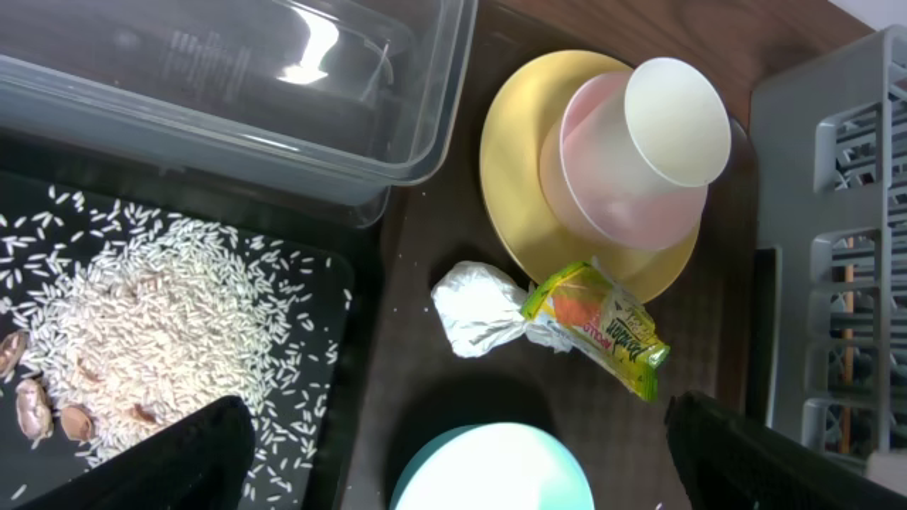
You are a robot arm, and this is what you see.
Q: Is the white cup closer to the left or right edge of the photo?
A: right
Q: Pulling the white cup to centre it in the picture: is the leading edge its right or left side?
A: left
